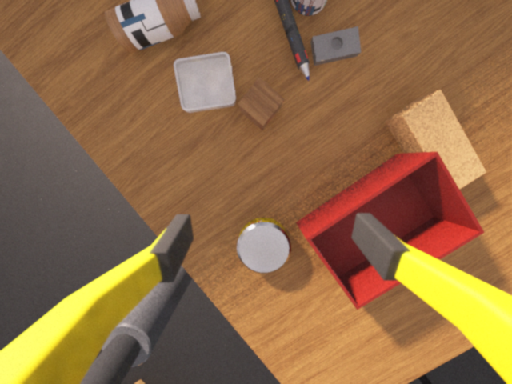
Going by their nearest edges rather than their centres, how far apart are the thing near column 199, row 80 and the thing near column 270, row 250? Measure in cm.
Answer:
18.2
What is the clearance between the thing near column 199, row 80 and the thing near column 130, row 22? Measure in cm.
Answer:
2.7
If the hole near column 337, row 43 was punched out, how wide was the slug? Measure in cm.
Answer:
1.7
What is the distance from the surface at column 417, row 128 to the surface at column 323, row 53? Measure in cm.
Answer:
16.8
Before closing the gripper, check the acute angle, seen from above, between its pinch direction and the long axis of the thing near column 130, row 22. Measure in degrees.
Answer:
18
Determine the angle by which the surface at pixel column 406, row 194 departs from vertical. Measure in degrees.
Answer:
90
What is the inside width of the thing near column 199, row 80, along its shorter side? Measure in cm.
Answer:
6.7
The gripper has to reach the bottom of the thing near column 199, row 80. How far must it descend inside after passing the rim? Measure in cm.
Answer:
0.8
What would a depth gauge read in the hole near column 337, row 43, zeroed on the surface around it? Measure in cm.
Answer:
0.5
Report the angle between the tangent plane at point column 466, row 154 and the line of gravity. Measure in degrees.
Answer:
90
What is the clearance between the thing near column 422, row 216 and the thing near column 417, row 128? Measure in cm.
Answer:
0.9
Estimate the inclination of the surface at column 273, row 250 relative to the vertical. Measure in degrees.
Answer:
90
